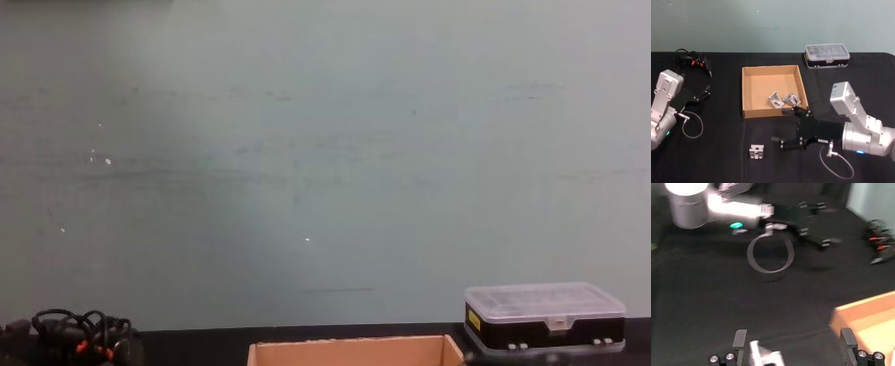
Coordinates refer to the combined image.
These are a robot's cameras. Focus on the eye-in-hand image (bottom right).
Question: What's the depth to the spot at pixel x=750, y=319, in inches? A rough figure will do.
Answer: Depth: 14in.

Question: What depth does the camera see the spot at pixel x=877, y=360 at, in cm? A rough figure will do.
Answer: Its depth is about 13cm.

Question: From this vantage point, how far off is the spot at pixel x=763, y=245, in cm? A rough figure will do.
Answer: The depth is 53cm.

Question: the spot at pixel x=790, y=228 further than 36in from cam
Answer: no

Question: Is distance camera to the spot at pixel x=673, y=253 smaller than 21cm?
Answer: no

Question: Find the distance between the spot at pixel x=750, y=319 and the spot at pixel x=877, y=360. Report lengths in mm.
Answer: 252mm

